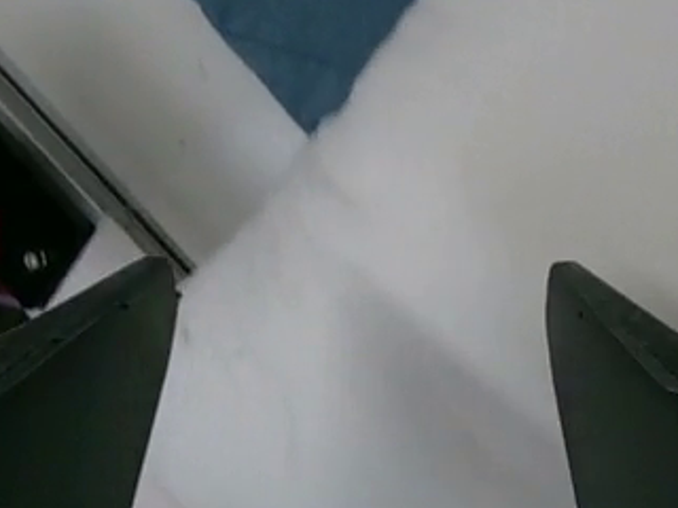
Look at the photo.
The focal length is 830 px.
[request] Tell me the distance from the camera to the spot at pixel (310, 85). I need it in meters. Format: JSON
[reply] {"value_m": 0.403}
[request] how far is it the spot at pixel (242, 56) to the spot at pixel (162, 140)
I need it in meters. Format: JSON
[reply] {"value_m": 0.071}
[request] Based on this photo, what's the distance between the spot at pixel (426, 144) and the spot at pixel (543, 7)? I need it in meters. Format: JSON
[reply] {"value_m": 0.046}
